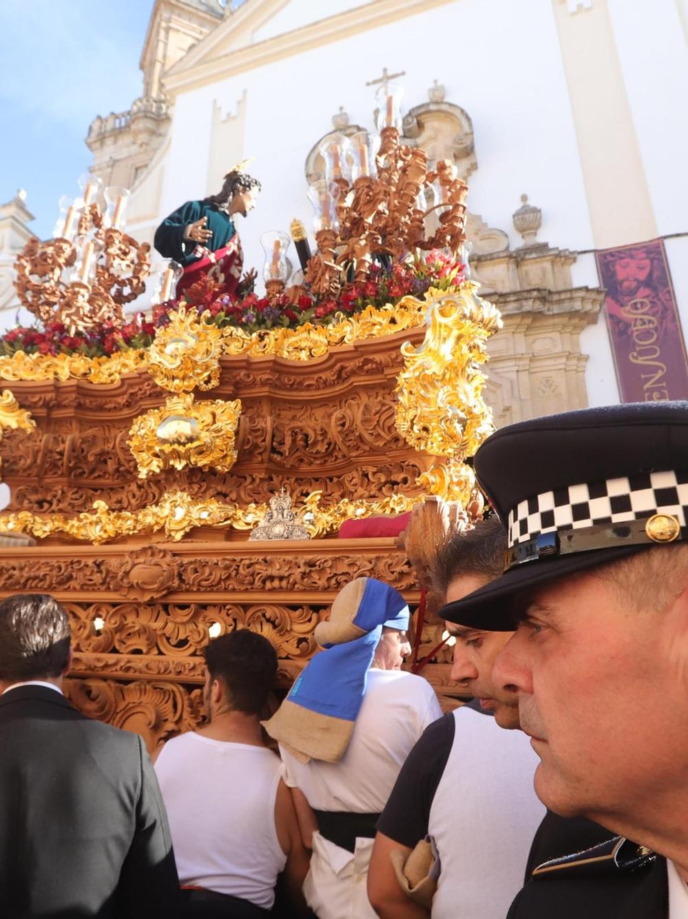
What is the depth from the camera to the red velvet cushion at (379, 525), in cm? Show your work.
Edge pixels: (338, 531), (408, 523)
Real size across the line of sight ~ 28.3 cm
Size in pixels = sqrt((408 - 338)**2 + (531 - 523)**2) = 70 px
Focal length ~ 660 px
Depth = focal length * real size / size in pixels = 660 * 28.3 / 70 = 266.8 cm
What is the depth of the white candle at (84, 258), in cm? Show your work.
Edge pixels: (91, 237), (82, 283)
Real size across the line of sight ~ 28.4 cm
Size in pixels = sqrt((91 - 82)**2 + (283 - 237)**2) = 47 px
Depth = focal length * real size / size in pixels = 660 * 28.4 / 47 = 398.8 cm
